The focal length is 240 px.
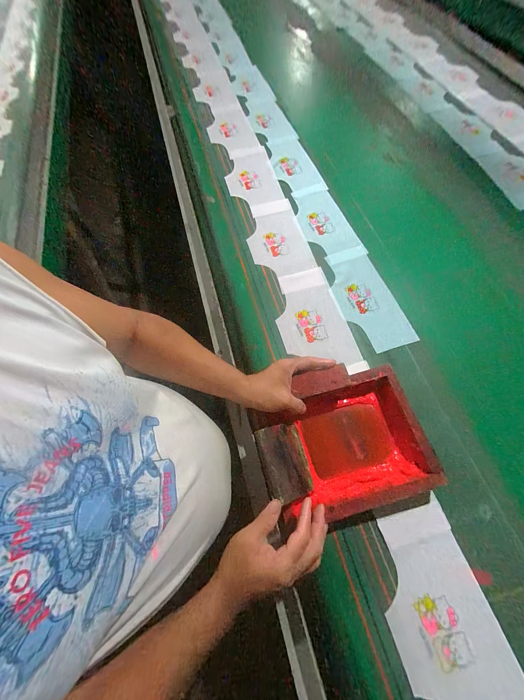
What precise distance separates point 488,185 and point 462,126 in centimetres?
43.9

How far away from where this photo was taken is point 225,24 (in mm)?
1099

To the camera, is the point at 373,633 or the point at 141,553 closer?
the point at 141,553

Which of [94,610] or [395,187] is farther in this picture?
[395,187]

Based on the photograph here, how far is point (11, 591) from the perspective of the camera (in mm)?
155

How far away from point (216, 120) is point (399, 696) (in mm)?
1503

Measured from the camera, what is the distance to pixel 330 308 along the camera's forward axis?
56.3cm

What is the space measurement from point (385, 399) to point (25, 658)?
1.632 ft

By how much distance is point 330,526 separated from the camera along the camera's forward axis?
1.355 feet

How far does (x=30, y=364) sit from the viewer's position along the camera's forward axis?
0.648ft

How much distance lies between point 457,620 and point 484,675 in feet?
0.193

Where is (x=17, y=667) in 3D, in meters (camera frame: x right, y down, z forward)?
(-0.154, 0.200, 0.153)

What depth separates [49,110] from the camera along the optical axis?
1486 millimetres

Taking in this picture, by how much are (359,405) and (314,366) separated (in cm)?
12.8

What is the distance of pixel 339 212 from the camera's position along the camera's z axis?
2.254 feet

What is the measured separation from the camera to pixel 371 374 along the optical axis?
45.3 cm

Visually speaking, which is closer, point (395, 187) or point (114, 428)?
point (114, 428)

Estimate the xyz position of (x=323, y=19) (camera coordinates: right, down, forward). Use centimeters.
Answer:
(31.5, -169.8, 124.9)

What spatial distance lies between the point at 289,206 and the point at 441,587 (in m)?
0.865

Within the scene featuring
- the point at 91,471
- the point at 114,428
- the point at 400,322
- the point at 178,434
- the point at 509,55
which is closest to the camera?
the point at 91,471

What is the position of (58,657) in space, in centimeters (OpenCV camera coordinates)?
(-14.3, 21.7, 17.1)

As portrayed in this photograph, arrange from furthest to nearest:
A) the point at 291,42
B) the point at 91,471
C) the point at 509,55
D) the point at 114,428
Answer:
the point at 291,42
the point at 509,55
the point at 114,428
the point at 91,471

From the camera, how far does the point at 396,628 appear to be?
35.7 centimetres
